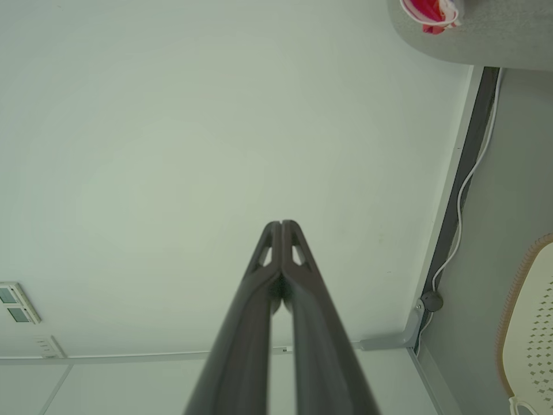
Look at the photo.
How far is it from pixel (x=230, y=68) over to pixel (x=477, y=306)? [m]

0.757

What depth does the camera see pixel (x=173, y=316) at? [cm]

83.0

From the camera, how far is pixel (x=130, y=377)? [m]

0.843

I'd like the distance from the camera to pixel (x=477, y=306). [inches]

26.1

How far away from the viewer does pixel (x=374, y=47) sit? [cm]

53.6

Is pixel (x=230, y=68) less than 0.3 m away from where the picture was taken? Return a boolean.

false

